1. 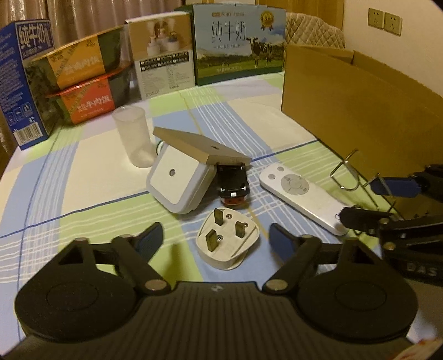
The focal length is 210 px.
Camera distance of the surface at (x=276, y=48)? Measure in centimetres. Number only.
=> 47.8
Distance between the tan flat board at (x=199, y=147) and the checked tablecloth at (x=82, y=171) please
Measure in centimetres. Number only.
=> 19.0
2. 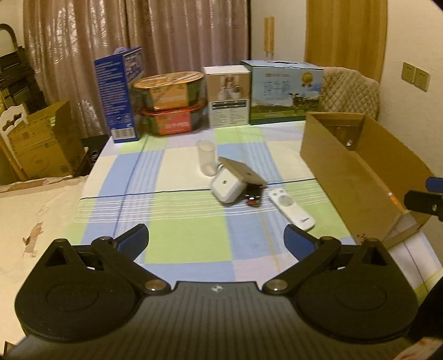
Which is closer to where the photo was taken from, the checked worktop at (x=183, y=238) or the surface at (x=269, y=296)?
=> surface at (x=269, y=296)
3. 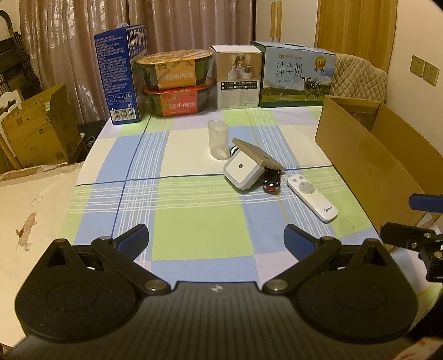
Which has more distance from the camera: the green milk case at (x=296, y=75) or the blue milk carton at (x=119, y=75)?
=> green milk case
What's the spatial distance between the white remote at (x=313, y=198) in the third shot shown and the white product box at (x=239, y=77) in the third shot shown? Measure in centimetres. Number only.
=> 39.5
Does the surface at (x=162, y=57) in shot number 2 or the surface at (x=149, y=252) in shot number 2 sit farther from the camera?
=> surface at (x=162, y=57) in shot number 2
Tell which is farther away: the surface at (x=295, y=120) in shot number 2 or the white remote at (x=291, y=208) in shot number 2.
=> surface at (x=295, y=120) in shot number 2
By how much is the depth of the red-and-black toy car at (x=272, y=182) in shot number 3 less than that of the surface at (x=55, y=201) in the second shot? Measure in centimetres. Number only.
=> 42.8
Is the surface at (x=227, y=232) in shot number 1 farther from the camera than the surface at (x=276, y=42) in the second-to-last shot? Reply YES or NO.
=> NO
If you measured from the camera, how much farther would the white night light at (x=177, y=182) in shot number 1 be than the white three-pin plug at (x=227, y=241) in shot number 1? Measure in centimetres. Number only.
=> 3.4
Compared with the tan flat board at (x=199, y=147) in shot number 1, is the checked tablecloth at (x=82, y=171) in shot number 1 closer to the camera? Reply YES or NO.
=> NO
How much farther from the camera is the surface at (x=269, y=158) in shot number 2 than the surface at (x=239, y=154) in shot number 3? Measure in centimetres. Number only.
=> 14.9
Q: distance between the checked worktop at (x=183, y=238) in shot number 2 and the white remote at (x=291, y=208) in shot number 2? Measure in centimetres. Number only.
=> 21.4
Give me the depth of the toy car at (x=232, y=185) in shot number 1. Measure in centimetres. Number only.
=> 20.6
